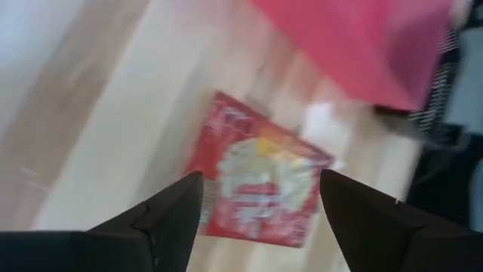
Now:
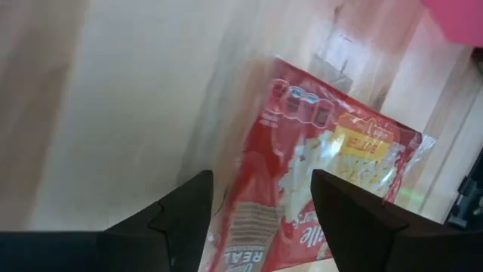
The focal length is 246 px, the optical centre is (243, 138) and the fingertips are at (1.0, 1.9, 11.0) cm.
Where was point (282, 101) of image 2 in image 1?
[220, 113]
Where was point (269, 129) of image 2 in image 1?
[211, 130]
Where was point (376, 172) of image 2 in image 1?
[295, 175]
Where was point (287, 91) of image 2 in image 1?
[224, 108]
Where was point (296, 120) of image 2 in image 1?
[230, 127]
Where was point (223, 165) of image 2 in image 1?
[181, 151]
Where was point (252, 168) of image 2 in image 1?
[199, 153]
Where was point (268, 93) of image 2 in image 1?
[212, 108]
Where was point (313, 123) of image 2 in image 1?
[242, 131]
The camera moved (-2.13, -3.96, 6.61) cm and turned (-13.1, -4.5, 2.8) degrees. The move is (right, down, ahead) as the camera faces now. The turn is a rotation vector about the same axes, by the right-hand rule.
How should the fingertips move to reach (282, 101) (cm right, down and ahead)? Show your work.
Same point in image 1: (220, 113)
Lens distortion: small
With the camera's turn undone = (220, 113) rotated by (13.1, 4.5, -2.8) degrees = (236, 55)
Parallax in x = 236 - 282 = -46 px
Pixels from centre = 236 - 243 = -7 px
Depth = (focal length × move right - pixels from centre × move ahead) / parallax = (246 × (-2.13) - (-7) × 6.61) / (-46) = (-523.98 - (-46.27)) / (-46) = -477.71 / (-46) = 10.4 cm
Right of the camera = (x - centre x) × depth / focal length = (282 - 243) × 10.4 / 246 = 1.6 cm
Down from the camera = (y - centre y) × depth / focal length = (101 - 138) × 10.4 / 246 = -1.6 cm
From the fingertips = (right, down, depth) - fingertips = (1.6, -1.6, 10.4) - (1.0, 1.9, 11.0) = (0.6, -3.5, -0.6) cm
Between the fingers? no
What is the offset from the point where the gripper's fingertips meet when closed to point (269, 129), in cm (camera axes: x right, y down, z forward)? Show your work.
Same point in image 1: (211, 130)
Lens distortion: small
With the camera's turn undone = (211, 130) rotated by (13.1, 4.5, -2.8) degrees = (228, 74)
Parallax in y = 74 - 129 = -55 px
Pixels from centre = 74 - 138 = -64 px
Depth = (focal length × move down - pixels from centre × move ahead) / parallax = (246 × (-3.96) - (-64) × 6.61) / (-55) = (-974.16 - (-423.04)) / (-55) = -551.12 / (-55) = 10.0 cm
Right of the camera = (x - centre x) × depth / focal length = (269 - 243) × 10.0 / 246 = 1.1 cm
Down from the camera = (y - centre y) × depth / focal length = (129 - 138) × 10.0 / 246 = -0.4 cm
From the fingertips = (right, down, depth) - fingertips = (1.1, -0.4, 10.0) - (1.0, 1.9, 11.0) = (0.1, -2.3, -1.0) cm
Between the fingers? no
